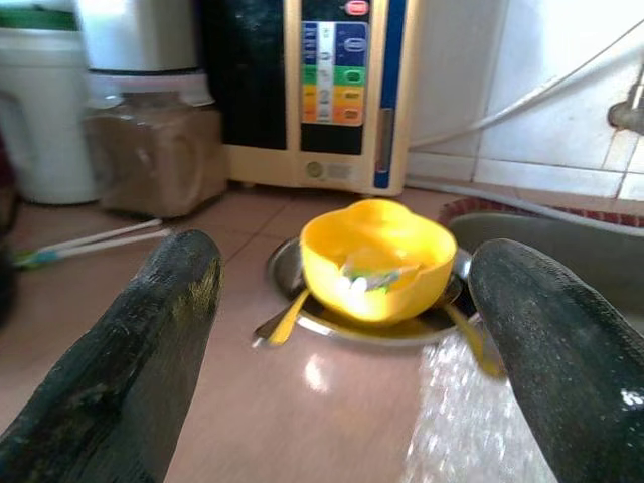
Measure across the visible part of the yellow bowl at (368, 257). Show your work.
True size ≈ 10.5 cm
Opposite edges: (306, 226), (439, 293)
Apparent size = √((439 - 306)² + (293 - 226)²) = 149 px
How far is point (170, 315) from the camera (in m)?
0.070
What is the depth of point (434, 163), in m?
0.595
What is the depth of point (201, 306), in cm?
8.6
